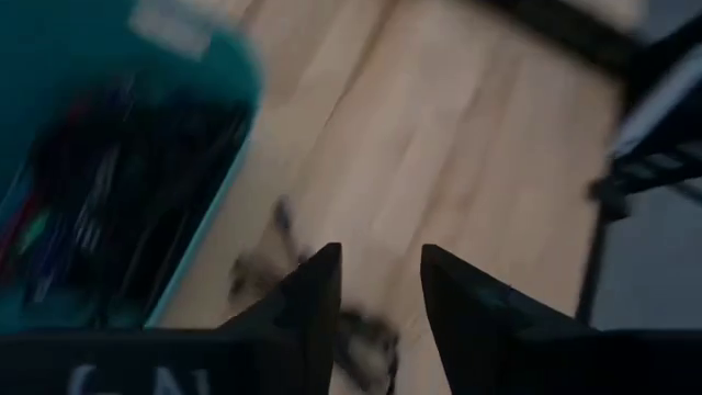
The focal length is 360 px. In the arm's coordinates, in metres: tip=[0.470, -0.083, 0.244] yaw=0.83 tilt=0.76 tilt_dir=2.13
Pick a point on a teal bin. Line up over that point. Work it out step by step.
Teal bin: at (77, 42)
Spot straight below the gripper: (301, 314)
Offset right in the picture: about -0.189 m
Offset up in the picture: about 0.186 m
Picture right, in the arm's axes = (cos(yaw), sin(yaw)) = (cos(0.83), sin(0.83)) = (0.675, 0.738)
Picture up, in the arm's axes = (-sin(yaw), cos(yaw)) = (-0.738, 0.675)
Move = offset right * picture right + offset up * picture up = -0.189 * (0.675, 0.738) + 0.186 * (-0.738, 0.675) = (-0.265, -0.014) m
Target = tip + move = (0.470, -0.083) + (-0.265, -0.014) = (0.205, -0.097) m
Length of the move = sqrt((-0.265)^2 + (-0.014)^2) = 0.265 m
Lined up before moving (within 0.02 m)? 0.265 >= 0.02, so no
